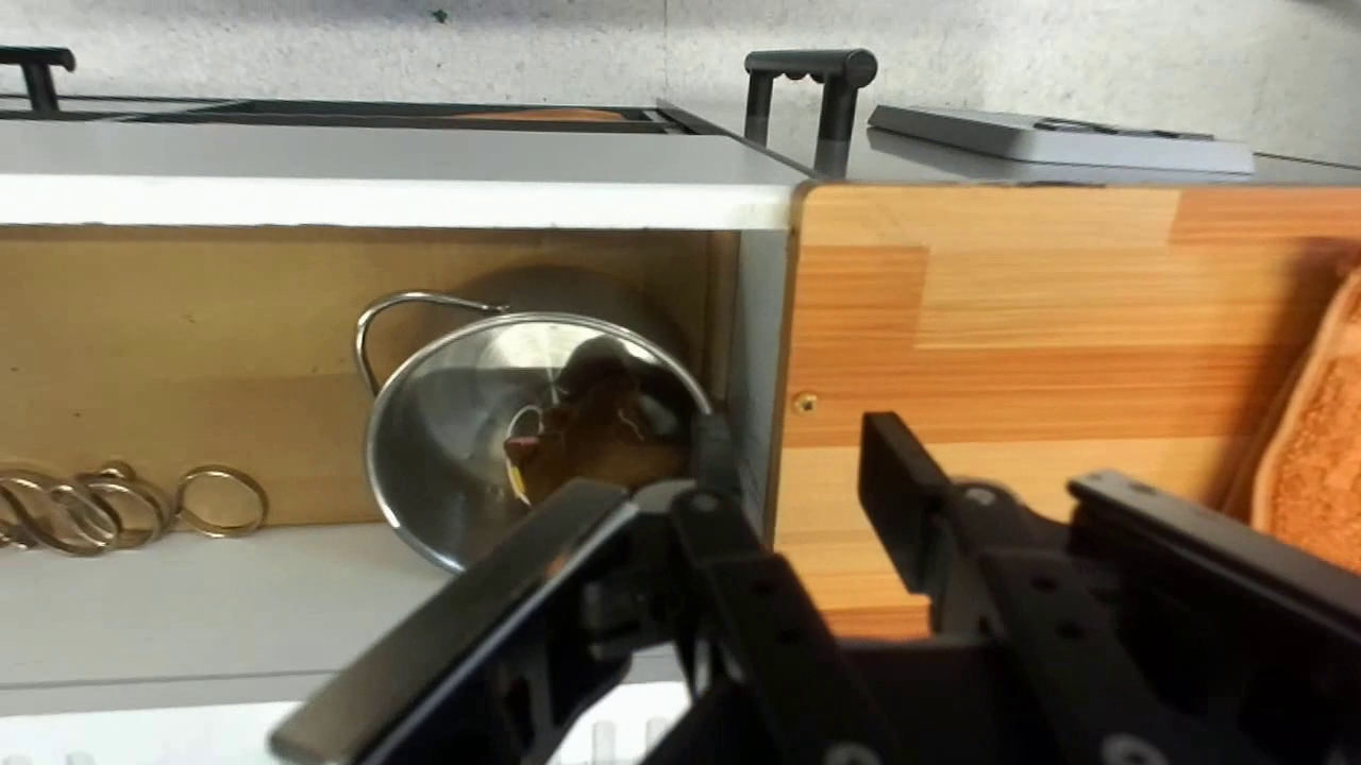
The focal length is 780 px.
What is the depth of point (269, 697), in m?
0.25
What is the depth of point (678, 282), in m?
0.29
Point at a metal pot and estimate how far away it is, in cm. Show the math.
Pixel: (460, 391)
Opposite edges: (365, 469), (639, 296)
Size in the image = √((639 - 365)² + (469 - 296)²) = 324 px
Physical size ≈ 11.0 cm
Distance = focal length × physical size / size in the image = 780 × 11.0 / 324 = 26.5 cm
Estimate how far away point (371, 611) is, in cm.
28.9
